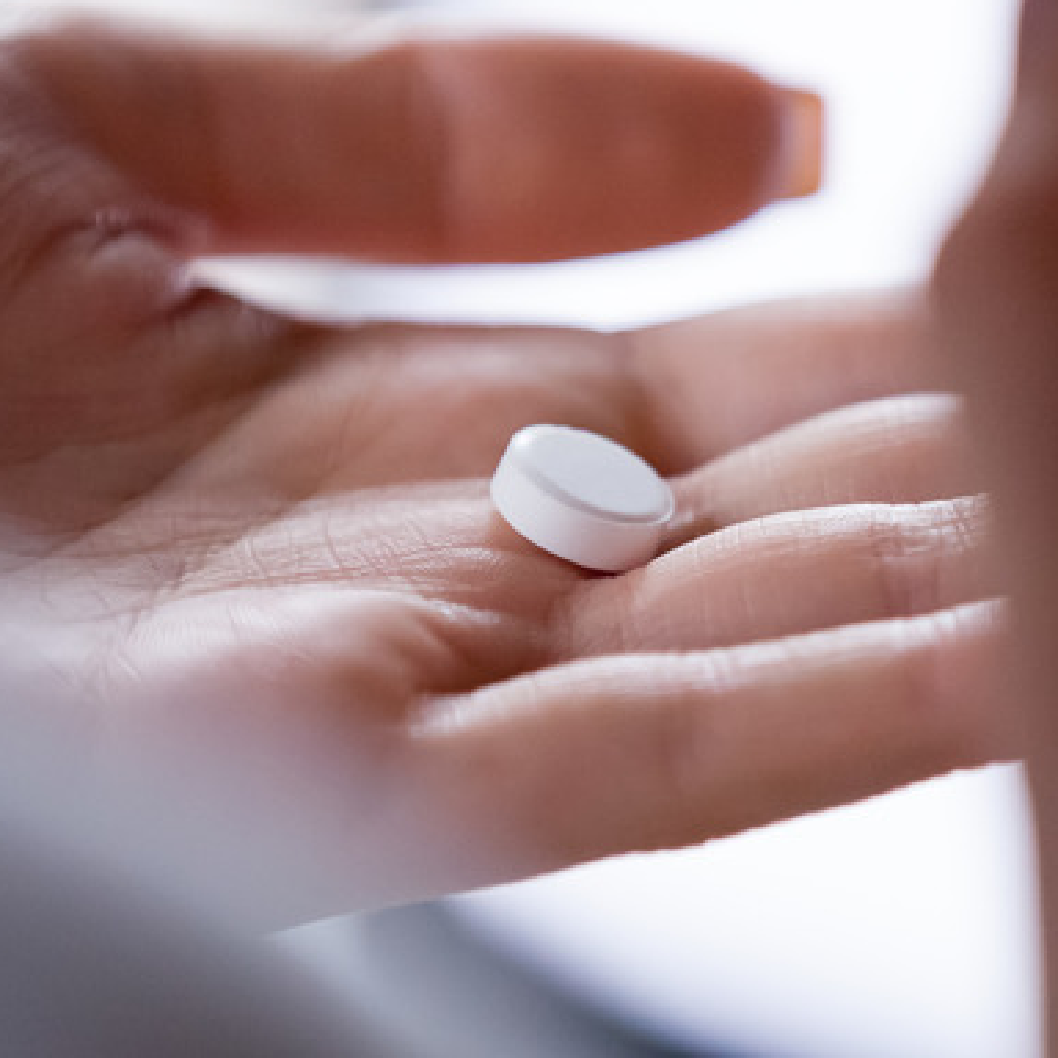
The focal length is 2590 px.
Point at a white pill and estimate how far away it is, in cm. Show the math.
Location: (582, 497)
Opposite edges: (500, 461), (659, 533)
Apparent size = √((659 - 500)² + (533 - 461)²) = 175 px
Physical size ≈ 1.1 cm
Distance = focal length × physical size / apparent size = 2590 × 1.1 / 175 = 16.3 cm
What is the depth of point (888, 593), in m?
0.157
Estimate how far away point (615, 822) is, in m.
0.146
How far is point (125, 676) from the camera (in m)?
0.155
